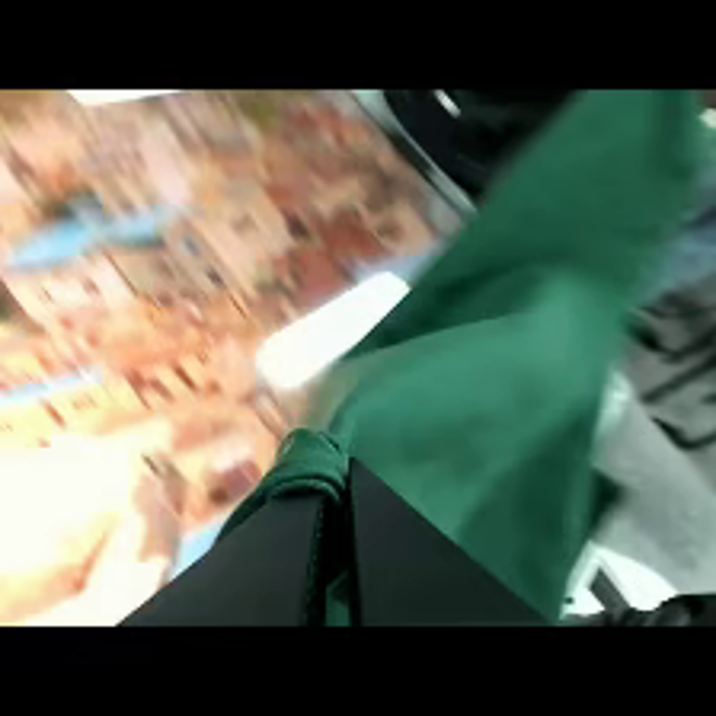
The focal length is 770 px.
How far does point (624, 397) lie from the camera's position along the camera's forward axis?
3.841 feet

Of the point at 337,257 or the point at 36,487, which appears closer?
the point at 36,487

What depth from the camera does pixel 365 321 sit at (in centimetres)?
89.5

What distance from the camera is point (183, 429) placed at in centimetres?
67.8

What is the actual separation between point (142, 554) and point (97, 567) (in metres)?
0.039

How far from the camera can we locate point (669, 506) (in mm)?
1100

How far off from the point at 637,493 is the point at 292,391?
57.1cm

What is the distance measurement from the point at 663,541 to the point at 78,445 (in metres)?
0.800

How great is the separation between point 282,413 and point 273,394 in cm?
2.2

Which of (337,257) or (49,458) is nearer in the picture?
(49,458)

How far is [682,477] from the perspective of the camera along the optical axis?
1.161 metres

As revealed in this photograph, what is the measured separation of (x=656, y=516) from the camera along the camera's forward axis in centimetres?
106.6

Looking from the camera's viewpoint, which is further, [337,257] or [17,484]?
[337,257]

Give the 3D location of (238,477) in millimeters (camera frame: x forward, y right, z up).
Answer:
(681, -85, -95)

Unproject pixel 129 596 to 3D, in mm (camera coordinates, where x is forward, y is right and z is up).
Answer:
(572, -152, -169)

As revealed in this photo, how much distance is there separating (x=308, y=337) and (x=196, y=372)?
0.498ft

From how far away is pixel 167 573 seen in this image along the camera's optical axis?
1.965 feet

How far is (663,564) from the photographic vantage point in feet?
3.335

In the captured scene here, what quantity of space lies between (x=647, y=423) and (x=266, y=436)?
0.711 meters

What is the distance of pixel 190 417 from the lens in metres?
0.689

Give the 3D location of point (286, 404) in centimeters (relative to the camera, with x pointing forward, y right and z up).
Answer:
(75.7, -4.7, -3.3)
